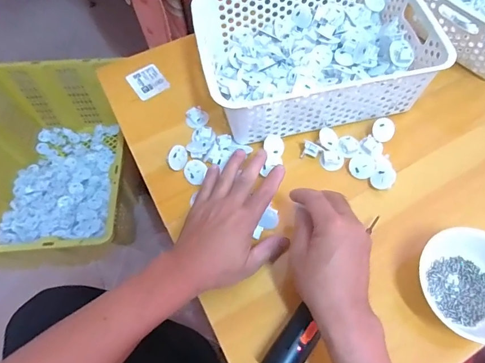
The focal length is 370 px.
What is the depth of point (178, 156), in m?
0.493
